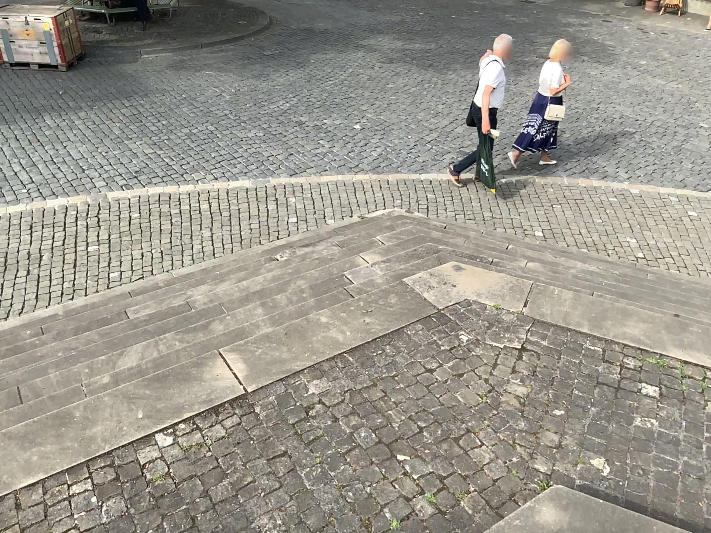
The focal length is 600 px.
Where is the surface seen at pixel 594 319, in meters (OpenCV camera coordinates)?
(1.33, 0.28, 3.23)

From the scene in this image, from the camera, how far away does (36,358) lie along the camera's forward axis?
3.68 meters

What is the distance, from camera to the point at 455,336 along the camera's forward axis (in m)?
3.15

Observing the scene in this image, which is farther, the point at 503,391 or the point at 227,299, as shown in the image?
the point at 227,299

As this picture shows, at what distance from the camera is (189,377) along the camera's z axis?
2.89 m

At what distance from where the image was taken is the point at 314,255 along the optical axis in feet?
16.4

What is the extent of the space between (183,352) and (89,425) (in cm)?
70

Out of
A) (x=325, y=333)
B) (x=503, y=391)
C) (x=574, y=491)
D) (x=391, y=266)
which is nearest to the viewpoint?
(x=574, y=491)

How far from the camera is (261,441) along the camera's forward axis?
8.37ft

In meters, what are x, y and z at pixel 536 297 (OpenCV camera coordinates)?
(1.07, 0.17, 3.44)

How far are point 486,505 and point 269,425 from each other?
0.96 m

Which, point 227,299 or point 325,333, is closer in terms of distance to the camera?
point 325,333

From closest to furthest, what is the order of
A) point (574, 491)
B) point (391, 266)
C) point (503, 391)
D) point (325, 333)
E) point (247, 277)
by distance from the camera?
point (574, 491) → point (503, 391) → point (325, 333) → point (391, 266) → point (247, 277)

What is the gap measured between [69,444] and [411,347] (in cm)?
163

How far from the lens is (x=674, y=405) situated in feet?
8.91

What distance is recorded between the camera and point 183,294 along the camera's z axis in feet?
15.5

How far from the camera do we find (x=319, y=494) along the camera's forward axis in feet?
7.62

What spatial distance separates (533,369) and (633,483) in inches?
27.6

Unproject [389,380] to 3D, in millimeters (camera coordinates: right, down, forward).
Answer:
(188, 544, 2861)

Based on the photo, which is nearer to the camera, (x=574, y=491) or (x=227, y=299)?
(x=574, y=491)

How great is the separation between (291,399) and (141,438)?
2.18ft

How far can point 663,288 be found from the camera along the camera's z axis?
13.6 feet

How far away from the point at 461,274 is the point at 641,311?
1037 millimetres
